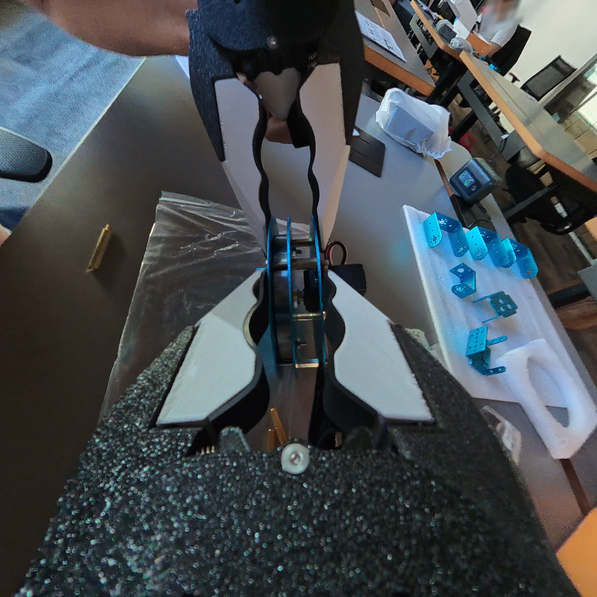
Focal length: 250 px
> For this image, is the camera closer to the spot at pixel column 513, row 310 or not, when compared with the spot at pixel column 295, row 288? True or false?
false
> How much distance separates the camera from the spot at pixel column 246, row 243?
27.6 cm
> Distance of the spot at pixel column 148, row 351 from the lens?
19.4 cm
> what depth is the spot at pixel column 127, row 158 at
26.9 cm
> What's the straight distance from the spot at pixel column 246, row 243 over to the spot at pixel column 367, row 13?
145.2 cm
> Less than 400 cm from the camera: is that where the spot at pixel column 485, row 84 is? True or false?
true
